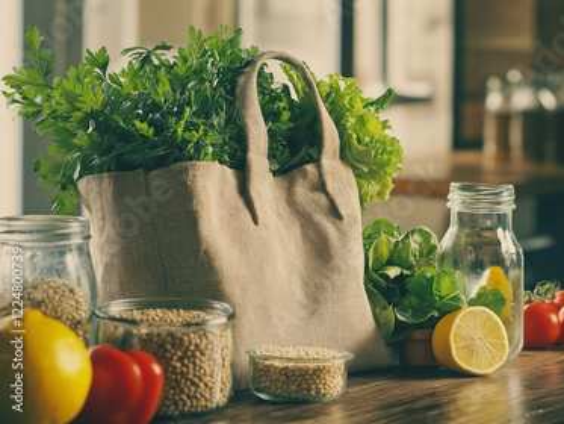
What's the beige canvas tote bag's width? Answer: 0.26 metres wide.
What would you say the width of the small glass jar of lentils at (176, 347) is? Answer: I'd estimate 0.11 metres.
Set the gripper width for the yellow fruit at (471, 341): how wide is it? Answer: About 0.07 metres.
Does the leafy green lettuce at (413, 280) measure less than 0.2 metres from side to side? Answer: yep
